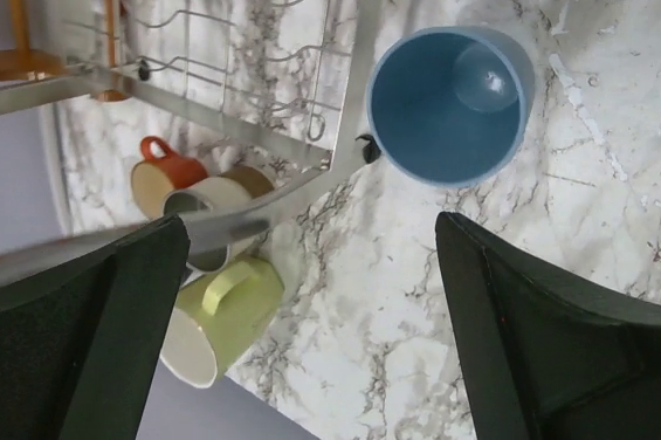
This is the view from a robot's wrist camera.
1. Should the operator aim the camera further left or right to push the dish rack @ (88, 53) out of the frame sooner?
Right
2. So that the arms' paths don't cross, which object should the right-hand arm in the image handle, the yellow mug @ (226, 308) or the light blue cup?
The light blue cup
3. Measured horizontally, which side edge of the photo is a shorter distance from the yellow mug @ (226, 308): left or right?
Left
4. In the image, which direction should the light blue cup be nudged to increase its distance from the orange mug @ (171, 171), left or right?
Right
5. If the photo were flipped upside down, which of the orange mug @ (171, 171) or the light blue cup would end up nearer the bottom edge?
The light blue cup
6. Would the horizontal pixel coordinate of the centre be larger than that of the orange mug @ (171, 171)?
Yes
